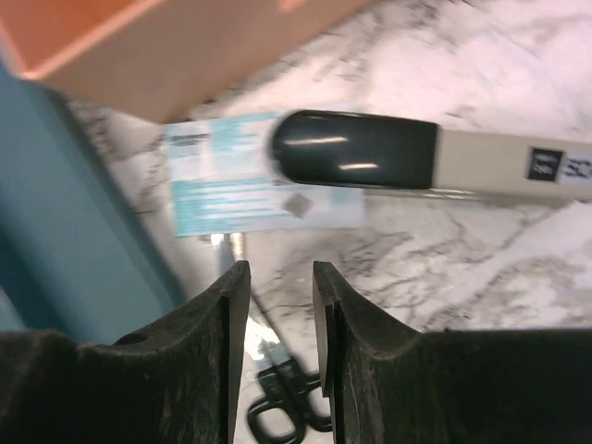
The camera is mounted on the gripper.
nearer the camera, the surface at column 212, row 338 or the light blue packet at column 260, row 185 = the surface at column 212, row 338
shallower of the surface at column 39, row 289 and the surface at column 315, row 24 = the surface at column 315, row 24
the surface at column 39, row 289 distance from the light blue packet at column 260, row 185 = 144mm
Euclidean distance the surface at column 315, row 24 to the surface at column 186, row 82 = 67mm
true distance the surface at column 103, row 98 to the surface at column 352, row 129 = 95mm
